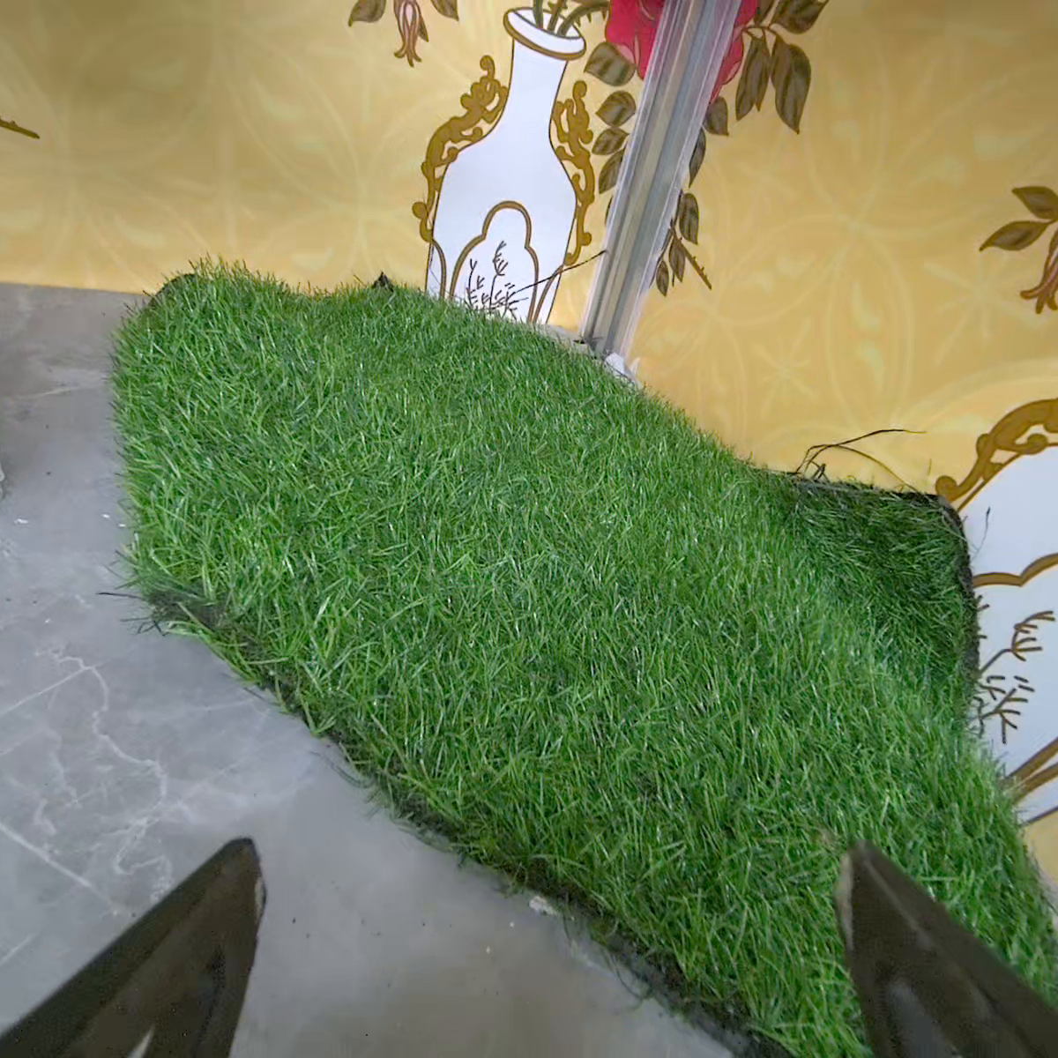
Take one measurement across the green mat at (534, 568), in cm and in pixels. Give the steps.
True span: about 47.2 cm
Opposite edges: (138, 308), (1045, 905)
Span in pixels = sqrt((1045 - 138)^2 + (905 - 308)^2) = 1086 px
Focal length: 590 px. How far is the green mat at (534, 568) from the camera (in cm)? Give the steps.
Distance = focal length * true span / span in pixels = 590 * 47.2 / 1086 = 25.6 cm
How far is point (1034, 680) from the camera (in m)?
0.298
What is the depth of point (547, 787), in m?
0.205
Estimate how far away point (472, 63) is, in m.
0.441
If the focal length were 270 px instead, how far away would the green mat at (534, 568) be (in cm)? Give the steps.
Distance = focal length * true span / span in pixels = 270 * 47.2 / 1086 = 11.7 cm
